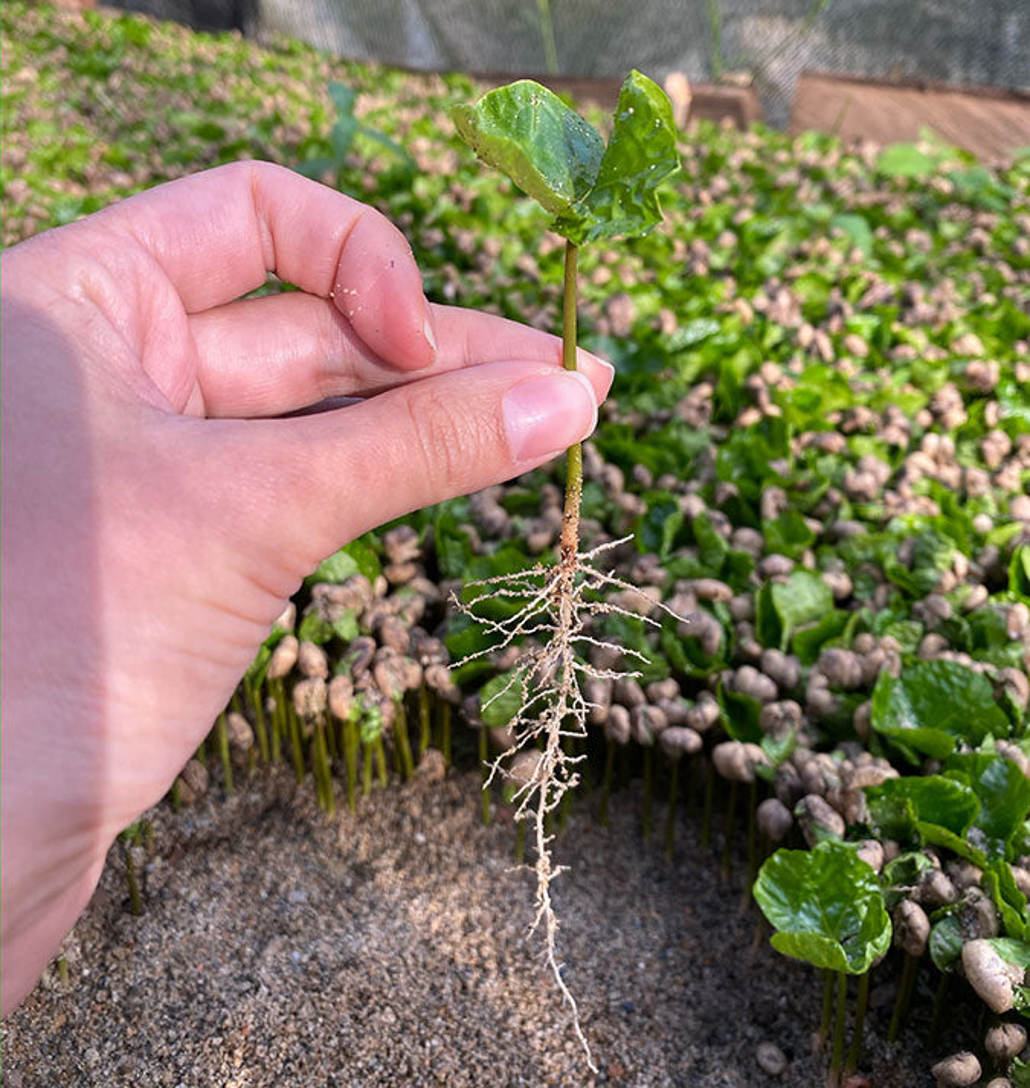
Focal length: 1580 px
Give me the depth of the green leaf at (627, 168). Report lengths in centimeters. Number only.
29.7
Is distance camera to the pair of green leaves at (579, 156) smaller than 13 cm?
no
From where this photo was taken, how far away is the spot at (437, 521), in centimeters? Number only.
43.5
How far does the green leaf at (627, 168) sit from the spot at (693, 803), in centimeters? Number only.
18.9
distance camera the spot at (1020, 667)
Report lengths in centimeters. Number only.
39.5
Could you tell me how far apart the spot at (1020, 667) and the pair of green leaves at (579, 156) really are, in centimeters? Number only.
18.1
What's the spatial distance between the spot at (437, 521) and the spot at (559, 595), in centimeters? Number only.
9.2
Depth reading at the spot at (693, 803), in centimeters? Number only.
42.1
